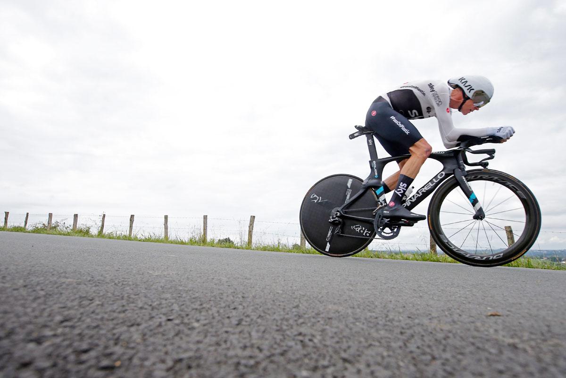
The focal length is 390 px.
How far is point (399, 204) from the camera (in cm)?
267.3
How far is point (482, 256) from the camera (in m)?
2.458
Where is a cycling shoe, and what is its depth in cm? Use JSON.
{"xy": [401, 213], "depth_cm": 260.3}
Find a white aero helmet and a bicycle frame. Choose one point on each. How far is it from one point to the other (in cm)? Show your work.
White aero helmet: pixel (473, 88), depth: about 259.6 cm
Bicycle frame: pixel (428, 188), depth: about 267.5 cm
Difference in the image plane: about 71.9 cm
Depth difference = 267.5 - 259.6 = 7.9 cm
Total distance = sqrt(difference in the image plane^2 + depth difference^2) = sqrt(71.9^2 + 7.9^2) = 72.3 cm
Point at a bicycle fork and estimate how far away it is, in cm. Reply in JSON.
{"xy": [469, 194], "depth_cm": 253.5}
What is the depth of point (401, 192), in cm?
265.8
